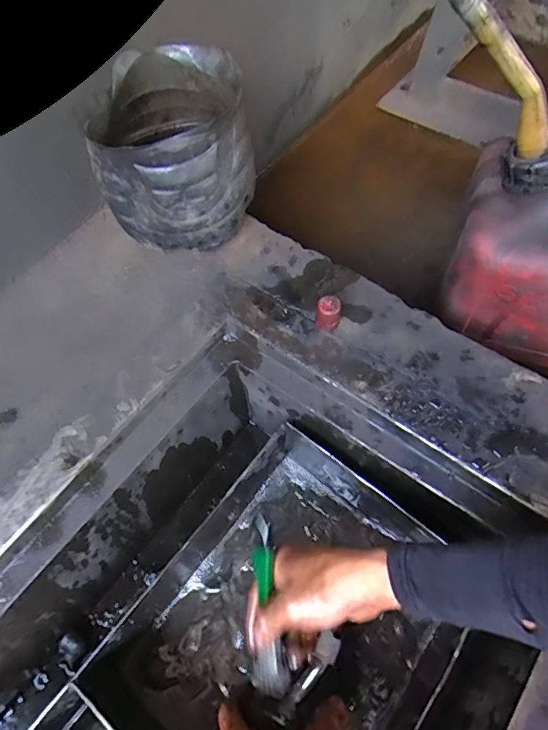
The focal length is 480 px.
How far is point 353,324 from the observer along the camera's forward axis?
51.9 cm

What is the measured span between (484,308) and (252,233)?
28.7 cm

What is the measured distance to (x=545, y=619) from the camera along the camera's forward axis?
310 mm

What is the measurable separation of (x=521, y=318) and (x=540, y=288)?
0.058 metres

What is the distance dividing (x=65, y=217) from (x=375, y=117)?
61.0 centimetres

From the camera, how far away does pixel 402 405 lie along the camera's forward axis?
0.475 m

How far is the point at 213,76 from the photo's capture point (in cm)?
51.4

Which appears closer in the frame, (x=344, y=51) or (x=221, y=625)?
(x=221, y=625)

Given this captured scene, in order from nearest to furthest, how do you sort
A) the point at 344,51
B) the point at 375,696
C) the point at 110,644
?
the point at 110,644
the point at 375,696
the point at 344,51

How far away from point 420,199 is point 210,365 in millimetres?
466

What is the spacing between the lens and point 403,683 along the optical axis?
0.524 metres

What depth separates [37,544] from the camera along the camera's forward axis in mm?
452

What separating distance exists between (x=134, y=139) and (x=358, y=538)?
558 mm

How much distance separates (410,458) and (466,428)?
0.061m

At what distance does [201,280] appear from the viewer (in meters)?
0.560

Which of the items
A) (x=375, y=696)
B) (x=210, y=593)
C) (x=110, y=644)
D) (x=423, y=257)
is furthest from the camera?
(x=423, y=257)

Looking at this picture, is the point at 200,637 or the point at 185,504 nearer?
the point at 200,637

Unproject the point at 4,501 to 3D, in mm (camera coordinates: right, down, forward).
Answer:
(-251, 127, 446)

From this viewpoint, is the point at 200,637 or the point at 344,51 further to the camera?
the point at 344,51

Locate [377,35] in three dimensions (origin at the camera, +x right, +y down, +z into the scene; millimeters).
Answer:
(201, -639, 927)

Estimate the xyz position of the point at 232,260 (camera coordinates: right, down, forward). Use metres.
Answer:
(-0.050, -0.125, 0.571)

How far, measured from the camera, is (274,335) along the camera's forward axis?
51.8 cm

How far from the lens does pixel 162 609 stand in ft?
1.867
